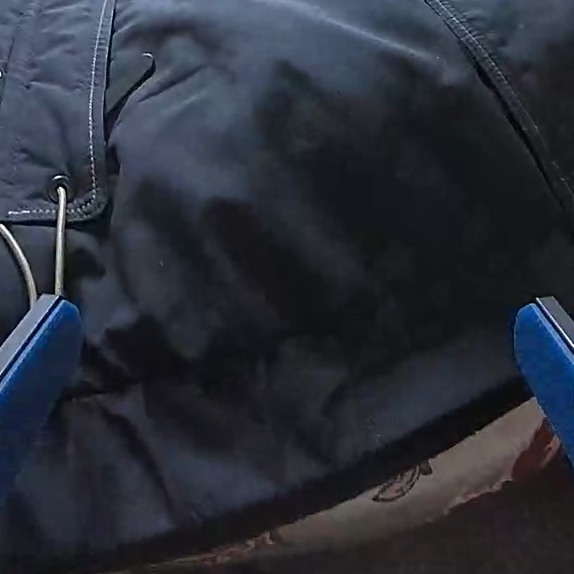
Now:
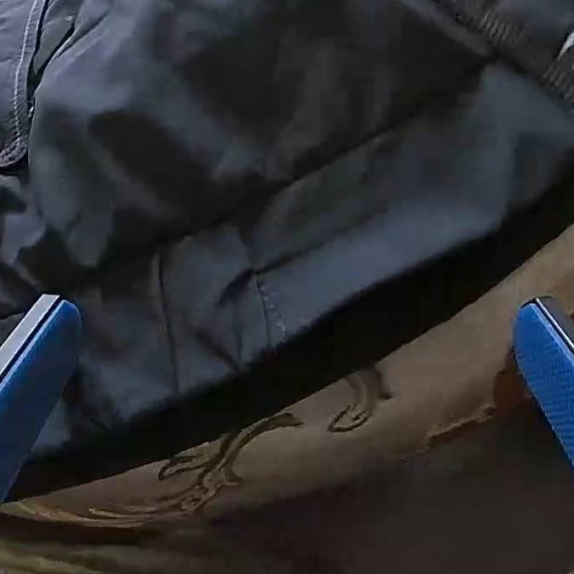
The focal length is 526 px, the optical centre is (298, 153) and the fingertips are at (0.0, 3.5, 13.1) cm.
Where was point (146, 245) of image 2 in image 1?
[251, 342]
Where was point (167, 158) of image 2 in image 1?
[282, 262]
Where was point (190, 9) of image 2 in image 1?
[308, 97]
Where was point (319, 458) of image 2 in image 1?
[356, 523]
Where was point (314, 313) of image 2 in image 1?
[404, 428]
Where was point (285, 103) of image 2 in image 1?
[394, 225]
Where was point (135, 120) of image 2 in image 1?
[252, 217]
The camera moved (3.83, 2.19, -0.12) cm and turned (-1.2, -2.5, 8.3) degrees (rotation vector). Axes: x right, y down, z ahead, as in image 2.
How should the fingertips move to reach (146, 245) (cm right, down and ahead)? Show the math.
Match in image 1: (251, 342)
Lens distortion: small
Corrected for the turn = (251, 342) rotated by (1.2, 2.5, -8.3) degrees = (301, 332)
Shift in x = 301 - 146 = 155 px
Pixels from centre = 301 - 298 = 3 px
Depth = (focal length × move right - pixels from centre × move ahead) / shift = (526 × 3.83 - 3 × (-0.12)) / 155 = (2014.58 - (-0.36)) / 155 = 2014.94 / 155 = 13.0 cm
Right of the camera ≈ -3.9 cm
Down from the camera ≈ 2.4 cm
From the fingertips = (right, down, depth) - fingertips = (-3.9, 2.4, 13.0) - (0.0, 3.5, 13.1) = (-3.9, -1.1, -0.1) cm
Between the fingers? maybe
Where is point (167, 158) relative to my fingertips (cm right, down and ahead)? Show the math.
Match in image 1: (282, 262)
Lens distortion: small
Corrected for the turn = (282, 262) rotated by (1.2, 2.5, -8.3) degrees = (320, 250)
Shift in x = 320 - 167 = 153 px
Pixels from centre = 320 - 298 = 22 px
Depth = (focal length × move right - pixels from centre × move ahead) / shift = (526 × 3.83 - 22 × (-0.12)) / 153 = (2014.58 - (-2.64)) / 153 = 2017.22 / 153 = 13.2 cm
Right of the camera = (x - centre x) × depth / focal length = (167 - 298) × 13.2 / 526 = -3.3 cm
Down from the camera = (y - centre y) × depth / focal length = (158 - 153) × 13.2 / 526 = 0.1 cm
From the fingertips = (right, down, depth) - fingertips = (-3.3, 0.1, 13.2) - (0.0, 3.5, 13.1) = (-3.3, -3.4, 0.1) cm
Between the fingers? no
